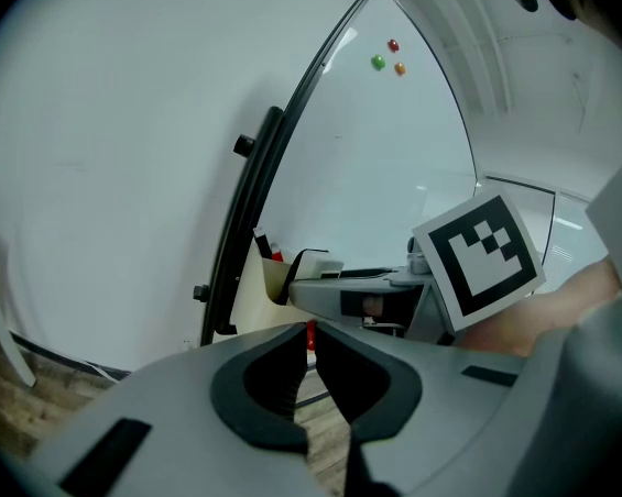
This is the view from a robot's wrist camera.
Which is nearer in depth, the spot at pixel (443, 264) or the spot at pixel (342, 133)?
a. the spot at pixel (342, 133)
b. the spot at pixel (443, 264)
b
What is the distance between the camera and the spot at pixel (371, 140)?
a. 25.5 cm
b. 13.0 cm
c. 6.6 cm
d. 3.4 cm
a
What is the distance between the spot at pixel (443, 264) and the spot at pixel (322, 249), measured point to point?
a. 99.9 cm
b. 20.8 cm
c. 9.5 cm
d. 45.6 cm
b
